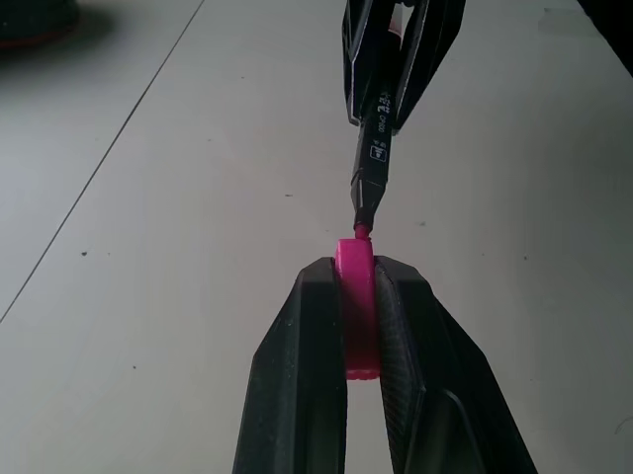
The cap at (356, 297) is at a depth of 9 cm.
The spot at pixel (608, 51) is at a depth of 33 cm.
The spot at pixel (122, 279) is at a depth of 18 cm.
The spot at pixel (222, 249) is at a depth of 19 cm.
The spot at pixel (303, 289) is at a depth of 8 cm.
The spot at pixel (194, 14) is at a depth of 33 cm.
